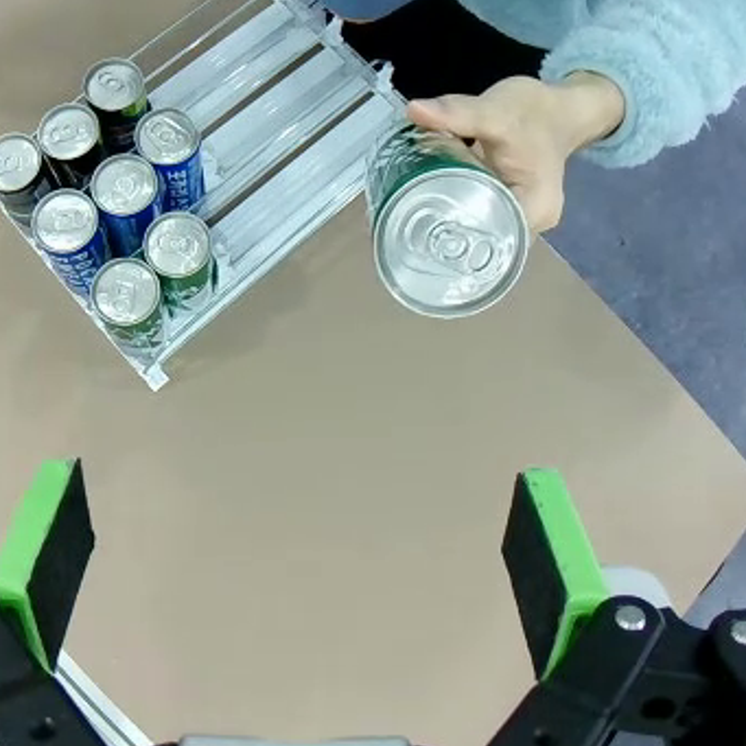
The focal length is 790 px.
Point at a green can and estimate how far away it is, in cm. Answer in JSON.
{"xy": [178, 239], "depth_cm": 58.7}
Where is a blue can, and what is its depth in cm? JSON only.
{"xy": [167, 136], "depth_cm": 61.2}
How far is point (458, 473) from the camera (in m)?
0.69
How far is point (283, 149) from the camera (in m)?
0.76
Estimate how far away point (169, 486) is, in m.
0.67
